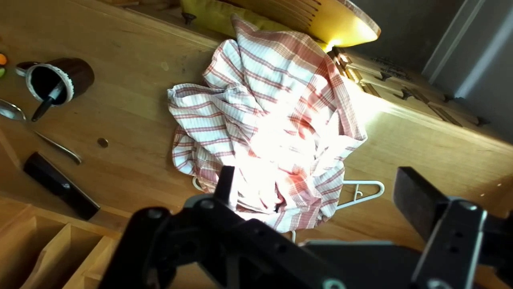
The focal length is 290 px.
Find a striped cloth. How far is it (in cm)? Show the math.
Position in the image: (267, 123)
Endpoints: (205, 71), (342, 183)
Apparent span = √((342 - 205)² + (183 - 71)²) = 177 px
Physical span ≈ 35.6 cm
Depth = focal length × physical span / apparent span = 290 × 35.6 / 177 = 58.3 cm
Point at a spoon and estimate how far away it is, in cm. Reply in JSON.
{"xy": [11, 111], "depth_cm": 61.8}
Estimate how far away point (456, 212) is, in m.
0.11
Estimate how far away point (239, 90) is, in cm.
51.3
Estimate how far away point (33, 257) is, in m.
0.56
